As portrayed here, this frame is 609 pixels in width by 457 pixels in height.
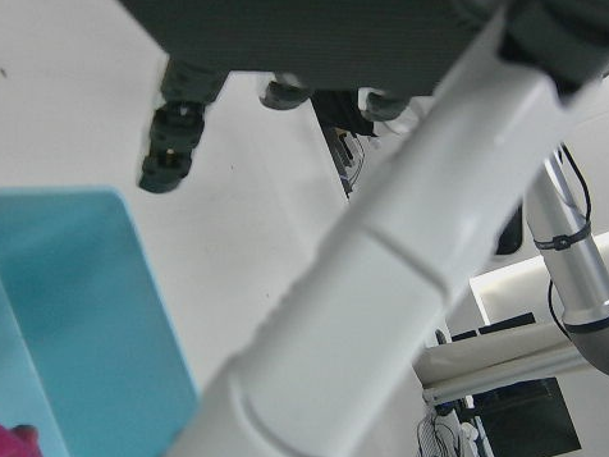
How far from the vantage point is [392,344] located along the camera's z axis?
0.072m

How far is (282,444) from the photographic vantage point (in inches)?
2.77

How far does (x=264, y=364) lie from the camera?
74mm

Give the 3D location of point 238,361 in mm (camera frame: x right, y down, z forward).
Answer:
(-9, 18, 78)

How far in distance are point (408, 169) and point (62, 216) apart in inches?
12.15

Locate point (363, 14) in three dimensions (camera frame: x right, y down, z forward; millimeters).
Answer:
(9, -33, 91)

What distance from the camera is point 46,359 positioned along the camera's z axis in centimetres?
38.3

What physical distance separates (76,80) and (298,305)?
539 mm

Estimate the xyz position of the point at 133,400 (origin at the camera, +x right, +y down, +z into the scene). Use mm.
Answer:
(-104, 105, 367)

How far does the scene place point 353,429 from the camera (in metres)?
0.072

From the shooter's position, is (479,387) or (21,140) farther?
(479,387)

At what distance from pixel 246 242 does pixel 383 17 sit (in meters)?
0.689

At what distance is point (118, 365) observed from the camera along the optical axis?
37.0 cm

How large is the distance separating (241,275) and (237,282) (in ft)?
0.063

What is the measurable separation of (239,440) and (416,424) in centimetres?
125.6

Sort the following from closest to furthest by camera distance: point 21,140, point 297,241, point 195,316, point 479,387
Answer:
point 21,140 < point 195,316 < point 297,241 < point 479,387

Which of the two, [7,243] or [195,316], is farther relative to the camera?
[195,316]

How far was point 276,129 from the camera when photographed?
1.074m

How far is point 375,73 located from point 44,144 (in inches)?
17.19

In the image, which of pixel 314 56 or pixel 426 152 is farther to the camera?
pixel 314 56

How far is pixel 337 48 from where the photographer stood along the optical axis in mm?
100

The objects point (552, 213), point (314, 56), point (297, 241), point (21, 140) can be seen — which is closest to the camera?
point (314, 56)

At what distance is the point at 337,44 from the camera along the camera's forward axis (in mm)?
98
